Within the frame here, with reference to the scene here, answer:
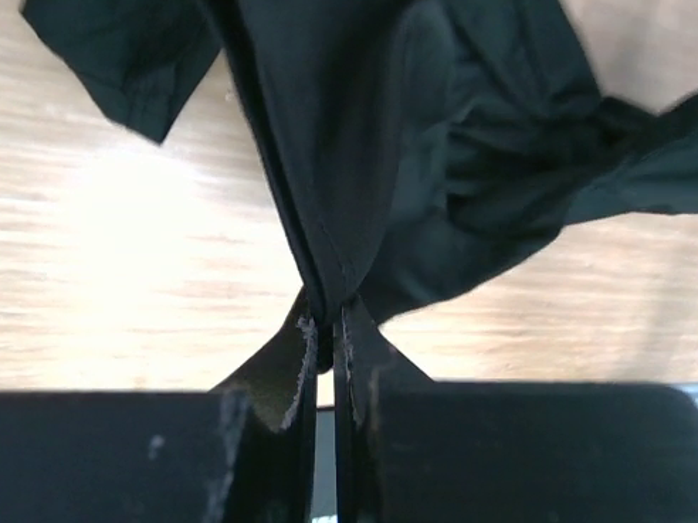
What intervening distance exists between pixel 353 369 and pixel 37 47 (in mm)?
252

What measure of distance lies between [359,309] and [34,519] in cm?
10.3

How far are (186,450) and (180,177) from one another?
0.972 feet

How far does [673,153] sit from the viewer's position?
32.5 cm

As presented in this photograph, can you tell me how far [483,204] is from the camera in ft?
1.231

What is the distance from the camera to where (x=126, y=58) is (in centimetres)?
26.8

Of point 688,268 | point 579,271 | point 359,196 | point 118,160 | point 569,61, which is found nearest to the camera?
point 359,196

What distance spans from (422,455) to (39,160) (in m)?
0.298

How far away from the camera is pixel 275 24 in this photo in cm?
27.8

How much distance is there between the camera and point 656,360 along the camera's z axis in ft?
1.937

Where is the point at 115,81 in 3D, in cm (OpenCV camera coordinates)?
(-11.6, -8.9, 27.0)

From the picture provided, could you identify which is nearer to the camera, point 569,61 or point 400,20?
point 400,20

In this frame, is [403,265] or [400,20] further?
[403,265]

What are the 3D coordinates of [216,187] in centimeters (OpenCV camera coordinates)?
(-7.7, -4.3, 32.1)

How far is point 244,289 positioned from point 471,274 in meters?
0.160

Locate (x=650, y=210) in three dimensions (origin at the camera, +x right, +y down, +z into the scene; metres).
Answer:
(0.190, -0.032, 0.350)

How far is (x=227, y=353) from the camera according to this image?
370 mm

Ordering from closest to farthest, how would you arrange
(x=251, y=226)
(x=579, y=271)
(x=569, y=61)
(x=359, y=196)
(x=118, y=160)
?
(x=359, y=196) → (x=118, y=160) → (x=251, y=226) → (x=569, y=61) → (x=579, y=271)

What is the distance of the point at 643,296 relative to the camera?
0.536m

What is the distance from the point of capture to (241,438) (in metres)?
0.039

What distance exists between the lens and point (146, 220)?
1.023 feet

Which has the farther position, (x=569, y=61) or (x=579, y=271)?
(x=579, y=271)

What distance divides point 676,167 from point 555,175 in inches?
2.68
